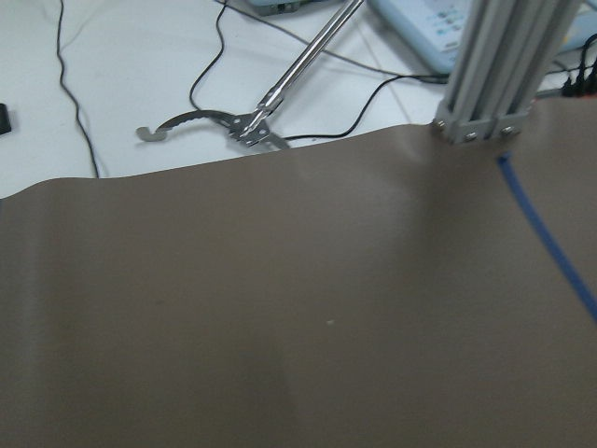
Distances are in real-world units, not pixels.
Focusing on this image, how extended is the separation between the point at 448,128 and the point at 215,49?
38.0 centimetres

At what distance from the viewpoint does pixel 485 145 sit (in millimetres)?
348

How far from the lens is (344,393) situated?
250 mm

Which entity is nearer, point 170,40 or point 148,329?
point 148,329

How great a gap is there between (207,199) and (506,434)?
0.244 meters

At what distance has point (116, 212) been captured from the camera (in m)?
0.320

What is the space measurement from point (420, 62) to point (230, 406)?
496 millimetres

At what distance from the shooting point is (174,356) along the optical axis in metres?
0.263

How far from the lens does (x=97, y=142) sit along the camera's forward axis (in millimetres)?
500

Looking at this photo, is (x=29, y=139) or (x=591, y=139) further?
(x=29, y=139)

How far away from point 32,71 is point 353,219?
0.512 meters

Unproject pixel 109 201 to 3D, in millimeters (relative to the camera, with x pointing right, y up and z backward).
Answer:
(-142, 19, -326)

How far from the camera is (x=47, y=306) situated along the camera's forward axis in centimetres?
28.0

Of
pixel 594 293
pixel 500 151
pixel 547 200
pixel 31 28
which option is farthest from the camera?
pixel 31 28

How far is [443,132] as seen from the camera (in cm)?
34.9

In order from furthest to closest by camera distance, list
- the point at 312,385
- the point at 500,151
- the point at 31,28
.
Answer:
the point at 31,28 > the point at 500,151 > the point at 312,385

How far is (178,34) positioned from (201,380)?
0.523 m

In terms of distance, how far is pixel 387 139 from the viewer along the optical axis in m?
0.352

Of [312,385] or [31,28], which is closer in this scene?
[312,385]

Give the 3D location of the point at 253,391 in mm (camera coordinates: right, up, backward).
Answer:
(-26, -96, -252)

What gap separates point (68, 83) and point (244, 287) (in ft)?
1.438

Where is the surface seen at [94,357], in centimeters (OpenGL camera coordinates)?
(-12.4, -8.0, -26.3)

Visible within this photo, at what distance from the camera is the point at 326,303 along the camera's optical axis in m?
0.280
